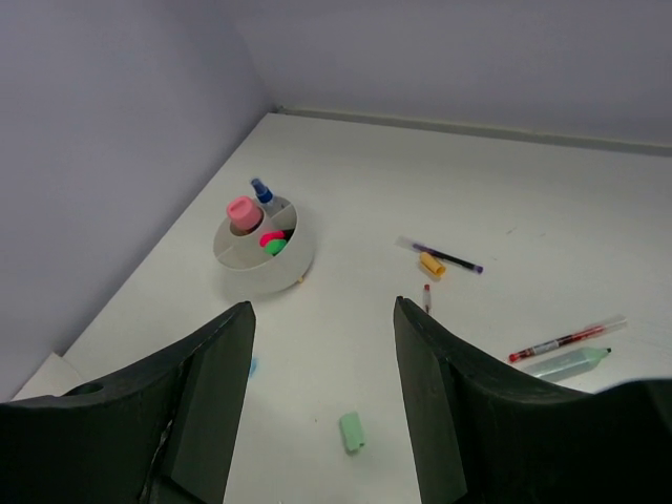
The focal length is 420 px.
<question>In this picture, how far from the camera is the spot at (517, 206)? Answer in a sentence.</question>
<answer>The camera is 62.5 cm from the spot at (517, 206).</answer>
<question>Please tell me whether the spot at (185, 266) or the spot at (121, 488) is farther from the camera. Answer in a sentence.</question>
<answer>I'd go with the spot at (185, 266).</answer>
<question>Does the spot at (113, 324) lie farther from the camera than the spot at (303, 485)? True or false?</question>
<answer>True</answer>
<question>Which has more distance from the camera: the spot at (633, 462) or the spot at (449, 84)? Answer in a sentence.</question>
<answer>The spot at (449, 84) is farther.</answer>
